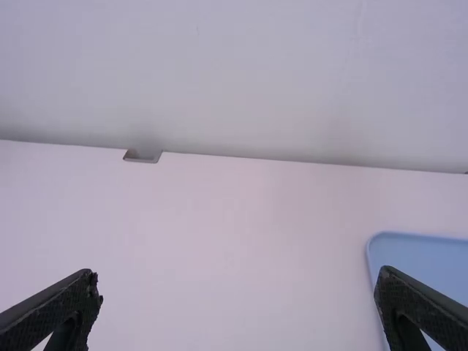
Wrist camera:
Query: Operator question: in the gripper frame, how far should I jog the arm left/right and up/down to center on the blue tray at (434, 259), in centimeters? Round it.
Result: right by 25 / down by 17
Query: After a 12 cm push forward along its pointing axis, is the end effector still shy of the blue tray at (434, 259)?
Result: Yep.
